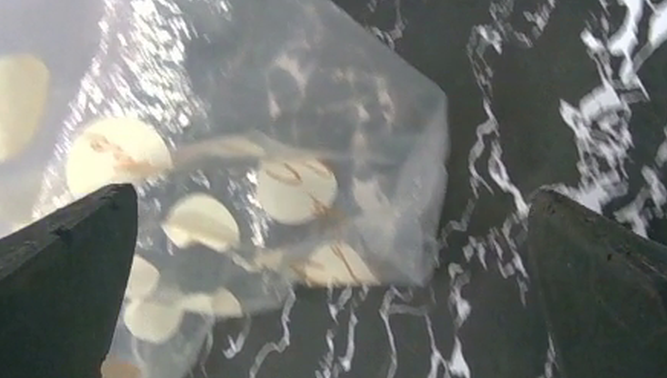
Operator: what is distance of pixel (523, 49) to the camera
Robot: ~23.8 centimeters
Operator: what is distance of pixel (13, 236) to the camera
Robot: ~11.3 centimeters
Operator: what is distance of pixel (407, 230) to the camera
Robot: ~23.1 centimeters
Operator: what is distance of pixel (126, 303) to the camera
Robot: ~29.0 centimeters
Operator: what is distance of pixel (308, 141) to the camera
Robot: ~22.4 centimeters
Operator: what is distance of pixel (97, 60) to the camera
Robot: ~17.1 centimeters
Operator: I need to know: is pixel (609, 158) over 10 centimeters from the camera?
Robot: Yes
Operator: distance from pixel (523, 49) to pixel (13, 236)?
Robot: ~18.6 centimeters
